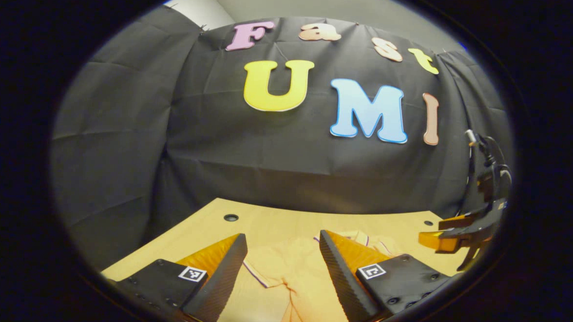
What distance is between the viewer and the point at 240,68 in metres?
0.712

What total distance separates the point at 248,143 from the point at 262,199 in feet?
1.012

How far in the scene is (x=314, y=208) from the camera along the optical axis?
68.4 cm

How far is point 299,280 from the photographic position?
25.6 cm

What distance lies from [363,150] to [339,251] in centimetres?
61.1

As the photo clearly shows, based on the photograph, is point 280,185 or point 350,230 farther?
point 280,185

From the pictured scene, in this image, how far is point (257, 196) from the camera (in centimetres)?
71.7

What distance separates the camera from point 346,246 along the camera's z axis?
0.103 m

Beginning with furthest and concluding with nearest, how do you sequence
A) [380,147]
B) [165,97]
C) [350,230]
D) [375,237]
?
[165,97] > [380,147] > [350,230] > [375,237]

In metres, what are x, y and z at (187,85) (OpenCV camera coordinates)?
(-0.637, -0.569, 0.752)

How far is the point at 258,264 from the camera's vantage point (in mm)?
309

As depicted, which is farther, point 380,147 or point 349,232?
point 380,147

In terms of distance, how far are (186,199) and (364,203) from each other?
0.993 m

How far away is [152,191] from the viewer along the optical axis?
650mm

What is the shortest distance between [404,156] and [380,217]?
0.350 m

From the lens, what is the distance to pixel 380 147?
60.7 centimetres

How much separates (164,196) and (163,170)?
199 millimetres

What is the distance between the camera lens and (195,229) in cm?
40.1

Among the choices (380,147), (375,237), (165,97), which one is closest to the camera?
(375,237)

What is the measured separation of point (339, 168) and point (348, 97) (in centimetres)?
37.1

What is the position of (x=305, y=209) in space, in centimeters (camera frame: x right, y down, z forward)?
(8.9, 25.7, 69.1)

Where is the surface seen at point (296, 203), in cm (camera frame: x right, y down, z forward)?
(4.5, 22.4, 69.3)

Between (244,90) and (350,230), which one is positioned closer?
(350,230)
